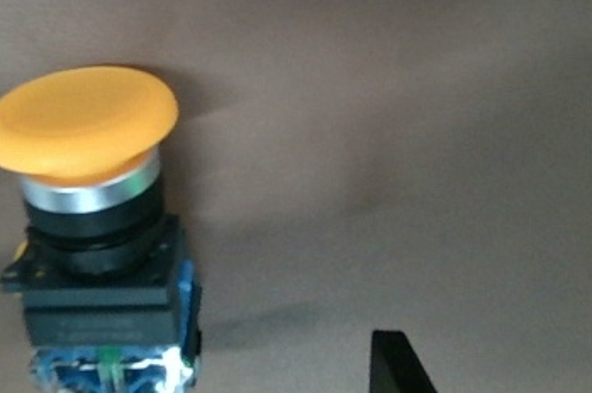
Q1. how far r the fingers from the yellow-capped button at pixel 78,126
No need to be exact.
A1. The separation between the fingertips and the yellow-capped button at pixel 78,126 measures 7 cm.

